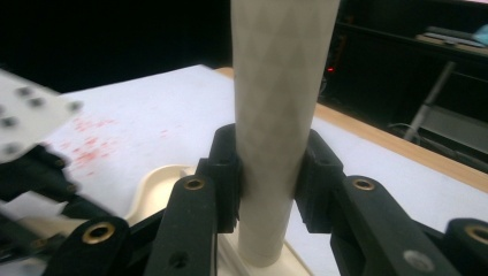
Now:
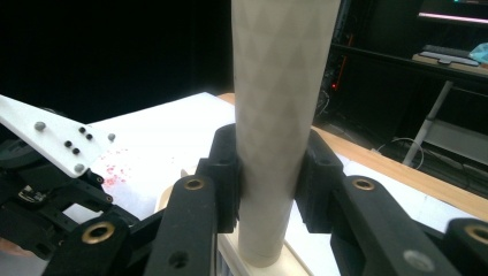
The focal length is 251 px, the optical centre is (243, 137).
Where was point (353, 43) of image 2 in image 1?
[354, 22]
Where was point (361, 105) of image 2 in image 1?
[358, 90]
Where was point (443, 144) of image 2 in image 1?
[439, 130]
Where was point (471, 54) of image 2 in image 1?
[475, 36]
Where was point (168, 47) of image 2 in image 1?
[159, 22]
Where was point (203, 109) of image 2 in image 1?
[196, 82]
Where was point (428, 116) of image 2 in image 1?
[426, 101]
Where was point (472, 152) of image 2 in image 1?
[467, 138]
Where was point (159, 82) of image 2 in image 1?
[149, 60]
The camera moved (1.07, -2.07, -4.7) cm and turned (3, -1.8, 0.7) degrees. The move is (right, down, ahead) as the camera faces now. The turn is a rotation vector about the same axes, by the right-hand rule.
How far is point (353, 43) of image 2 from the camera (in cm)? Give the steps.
In image 1: (354, 22)
Lens distortion: small
Corrected for the turn = (354, 22) rotated by (-3, 1.8, -0.7) degrees = (360, 35)
Shift in y = 35 - 43 = -8 px, too small to triangulate
Depth: about 182.6 cm
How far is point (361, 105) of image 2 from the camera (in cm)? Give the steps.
In image 1: (358, 90)
Lens distortion: small
Corrected for the turn = (358, 90) rotated by (-3, 1.8, -0.7) degrees = (366, 101)
Shift in x = 366 - 361 = 5 px, too small to triangulate
Depth: about 181.6 cm
